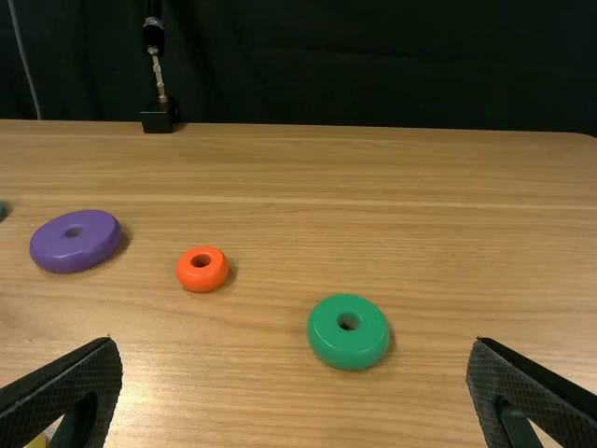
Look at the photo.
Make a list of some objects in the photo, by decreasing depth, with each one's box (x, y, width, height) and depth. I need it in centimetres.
purple ring: [30, 210, 91, 63]; 32.7 cm
orange ring: [176, 246, 53, 46]; 29.9 cm
green ring: [307, 294, 83, 77]; 24.9 cm

